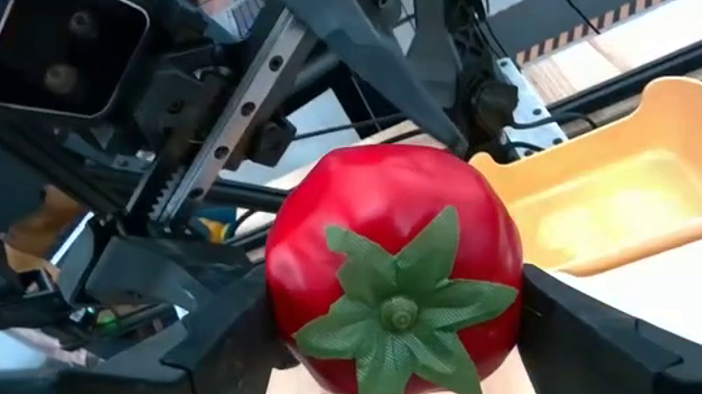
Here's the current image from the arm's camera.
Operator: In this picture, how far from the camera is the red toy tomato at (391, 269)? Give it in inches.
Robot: about 3.3 in
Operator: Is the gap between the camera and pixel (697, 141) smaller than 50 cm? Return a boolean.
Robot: true
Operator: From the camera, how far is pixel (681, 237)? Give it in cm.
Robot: about 29.0 cm
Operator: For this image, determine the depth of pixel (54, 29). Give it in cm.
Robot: about 12.5 cm
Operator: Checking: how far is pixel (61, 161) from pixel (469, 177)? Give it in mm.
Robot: about 393 mm
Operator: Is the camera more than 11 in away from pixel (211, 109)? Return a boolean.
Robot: false
